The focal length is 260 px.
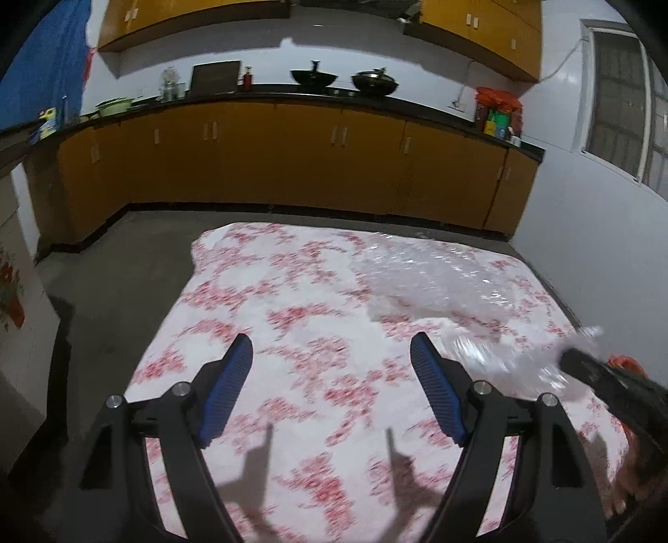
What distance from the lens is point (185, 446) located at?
0.151 ft

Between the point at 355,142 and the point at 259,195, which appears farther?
the point at 259,195

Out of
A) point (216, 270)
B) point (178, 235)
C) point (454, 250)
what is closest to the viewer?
point (216, 270)

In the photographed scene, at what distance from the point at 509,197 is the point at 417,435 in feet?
6.54

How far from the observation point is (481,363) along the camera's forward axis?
213mm

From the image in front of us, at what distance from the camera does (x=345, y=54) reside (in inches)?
54.19

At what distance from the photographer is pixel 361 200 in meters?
1.55

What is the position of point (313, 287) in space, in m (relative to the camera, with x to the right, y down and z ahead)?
(-0.021, 0.016, 0.281)

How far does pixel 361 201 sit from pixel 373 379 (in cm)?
146.5

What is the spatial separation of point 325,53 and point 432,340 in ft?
6.65

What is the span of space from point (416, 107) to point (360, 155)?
0.83 meters

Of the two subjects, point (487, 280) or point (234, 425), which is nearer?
point (234, 425)

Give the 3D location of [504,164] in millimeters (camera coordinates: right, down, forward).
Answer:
(1200, -763, 1385)

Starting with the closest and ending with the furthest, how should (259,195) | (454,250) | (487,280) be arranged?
1. (487,280)
2. (454,250)
3. (259,195)

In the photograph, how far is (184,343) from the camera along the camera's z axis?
0.19m

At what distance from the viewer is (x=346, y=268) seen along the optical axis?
31.6 cm

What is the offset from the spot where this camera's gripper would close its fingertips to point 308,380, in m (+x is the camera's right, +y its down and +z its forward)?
(-0.019, 0.049, 0.058)

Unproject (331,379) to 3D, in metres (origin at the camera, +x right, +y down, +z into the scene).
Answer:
(-0.001, 0.084, 0.191)

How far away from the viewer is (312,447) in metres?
0.14

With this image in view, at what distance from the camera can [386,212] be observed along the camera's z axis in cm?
160.5

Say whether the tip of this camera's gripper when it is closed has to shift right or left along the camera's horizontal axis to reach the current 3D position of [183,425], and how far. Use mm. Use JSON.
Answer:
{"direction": "left", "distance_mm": 41}

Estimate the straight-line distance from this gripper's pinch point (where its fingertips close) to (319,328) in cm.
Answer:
10.5

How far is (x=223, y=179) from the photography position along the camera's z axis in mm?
1395

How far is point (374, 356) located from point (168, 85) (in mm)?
2156

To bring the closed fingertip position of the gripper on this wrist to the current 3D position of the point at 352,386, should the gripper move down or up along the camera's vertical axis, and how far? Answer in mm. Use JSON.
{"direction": "down", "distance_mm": 55}

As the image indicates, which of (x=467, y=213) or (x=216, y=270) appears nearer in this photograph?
(x=216, y=270)

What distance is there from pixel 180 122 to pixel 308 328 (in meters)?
1.59
